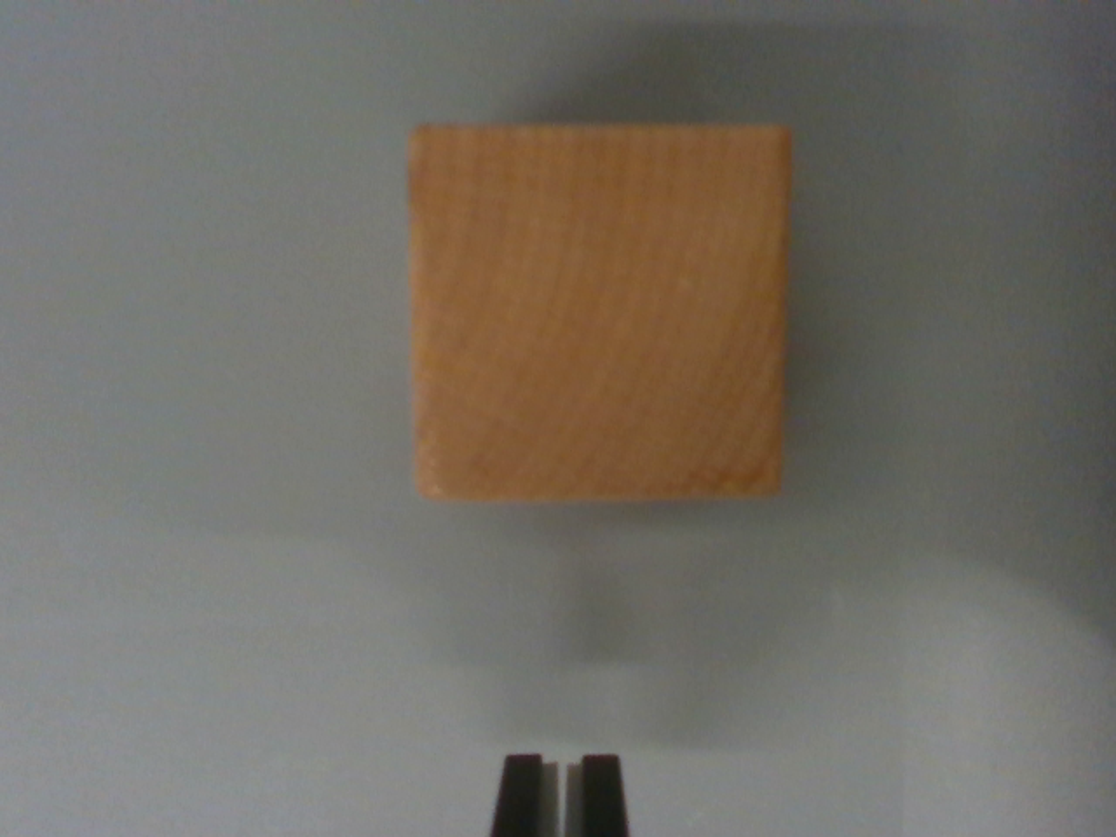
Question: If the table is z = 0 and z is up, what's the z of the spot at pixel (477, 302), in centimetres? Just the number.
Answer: 4.4

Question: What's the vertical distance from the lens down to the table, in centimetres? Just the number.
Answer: 16.7

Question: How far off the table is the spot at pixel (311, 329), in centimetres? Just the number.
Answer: 0.0

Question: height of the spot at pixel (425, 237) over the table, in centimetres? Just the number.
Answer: 4.4

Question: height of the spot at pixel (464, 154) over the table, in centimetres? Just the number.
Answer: 4.4

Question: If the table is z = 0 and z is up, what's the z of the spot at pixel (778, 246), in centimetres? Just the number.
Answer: 4.4

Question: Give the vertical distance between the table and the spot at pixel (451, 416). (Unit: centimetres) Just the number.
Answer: 4.4

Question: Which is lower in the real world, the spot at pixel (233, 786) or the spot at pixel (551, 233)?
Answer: spot at pixel (233, 786)

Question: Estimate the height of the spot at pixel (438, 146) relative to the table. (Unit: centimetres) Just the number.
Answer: 4.4

